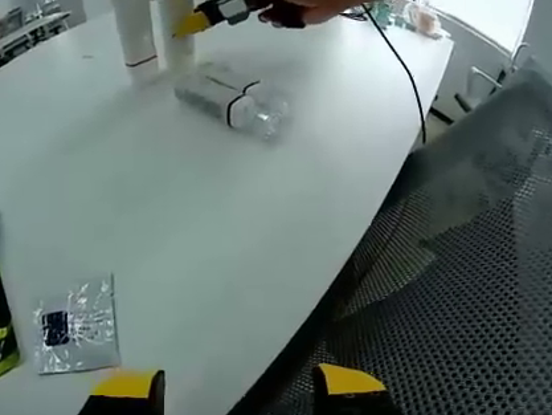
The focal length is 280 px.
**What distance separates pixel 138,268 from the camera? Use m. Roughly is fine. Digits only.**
0.16

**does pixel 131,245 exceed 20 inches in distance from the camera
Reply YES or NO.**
NO

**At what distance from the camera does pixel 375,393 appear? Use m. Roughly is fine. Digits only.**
0.08

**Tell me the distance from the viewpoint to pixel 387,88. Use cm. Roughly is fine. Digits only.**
39

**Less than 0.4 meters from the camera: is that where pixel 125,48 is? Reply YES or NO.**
YES

